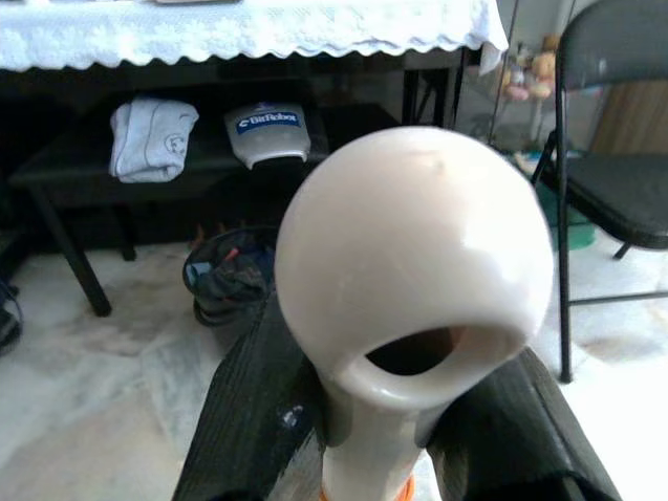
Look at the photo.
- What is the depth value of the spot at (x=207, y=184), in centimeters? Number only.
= 96.0
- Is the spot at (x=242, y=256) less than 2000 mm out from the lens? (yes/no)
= Yes.
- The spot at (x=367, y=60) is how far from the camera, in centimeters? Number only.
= 89.6
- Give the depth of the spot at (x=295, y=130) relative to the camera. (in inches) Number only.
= 37.6
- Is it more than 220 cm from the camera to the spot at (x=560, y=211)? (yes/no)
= No.
